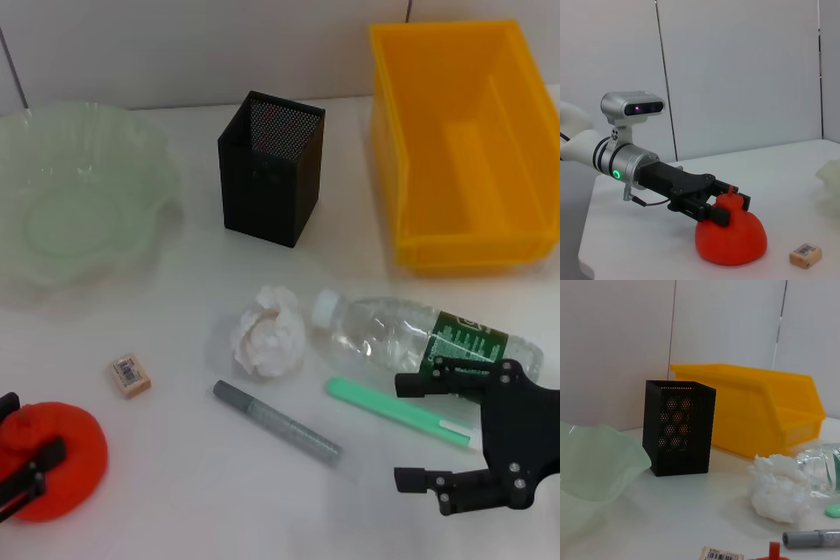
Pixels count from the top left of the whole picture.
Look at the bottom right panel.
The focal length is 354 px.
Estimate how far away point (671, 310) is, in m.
0.62
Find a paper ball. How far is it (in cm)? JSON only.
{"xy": [780, 489], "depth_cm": 33.0}
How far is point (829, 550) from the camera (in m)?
0.30
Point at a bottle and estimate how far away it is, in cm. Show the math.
Pixel: (834, 467)
Edges: (828, 443), (830, 496)
Size in the image = √((830 - 828)² + (496 - 443)²) = 53 px
Physical size ≈ 6.0 cm
Depth = focal length × physical size / size in the image = 354 × 6.0 / 53 = 40.1 cm
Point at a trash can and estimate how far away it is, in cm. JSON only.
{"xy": [752, 413], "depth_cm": 48.8}
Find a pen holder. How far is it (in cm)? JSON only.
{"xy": [678, 429], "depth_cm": 42.1}
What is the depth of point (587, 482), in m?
0.39
